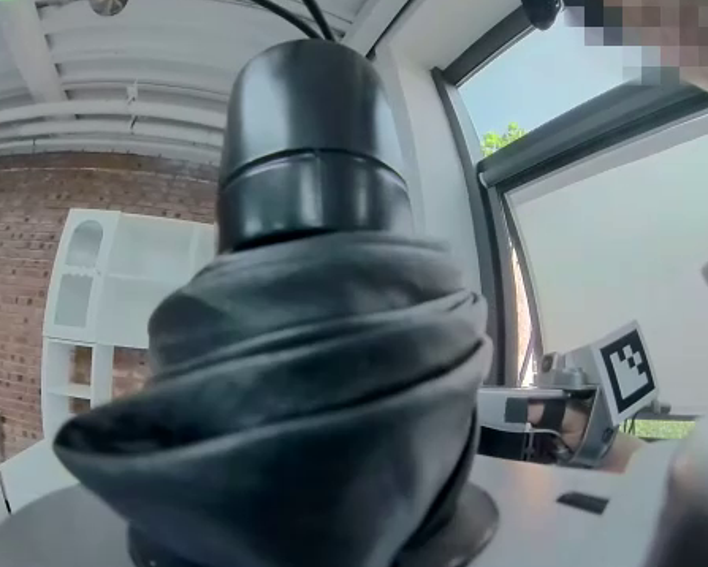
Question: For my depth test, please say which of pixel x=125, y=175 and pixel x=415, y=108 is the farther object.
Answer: Pixel x=125, y=175.

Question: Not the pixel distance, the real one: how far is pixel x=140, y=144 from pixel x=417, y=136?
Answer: 1.623 meters.

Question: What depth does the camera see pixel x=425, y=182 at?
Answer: 0.679 meters.

